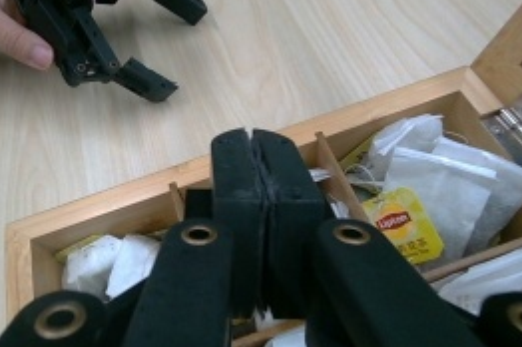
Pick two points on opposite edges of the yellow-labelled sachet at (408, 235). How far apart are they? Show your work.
Actual size ~ 3.2 cm
Edges: (385, 192), (424, 262)
Size in pixels = sqrt((424 - 385)**2 + (262 - 192)**2) = 80 px
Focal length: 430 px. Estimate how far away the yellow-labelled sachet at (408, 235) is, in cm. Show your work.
Distance from the camera = focal length * actual size / size in pixels = 430 * 3.2 / 80 = 17.2 cm
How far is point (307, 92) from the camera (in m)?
0.302
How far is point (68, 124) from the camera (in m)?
0.321
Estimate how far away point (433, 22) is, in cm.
31.6
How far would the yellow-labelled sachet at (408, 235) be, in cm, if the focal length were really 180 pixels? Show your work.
Distance from the camera = focal length * actual size / size in pixels = 180 * 3.2 / 80 = 7.2 cm
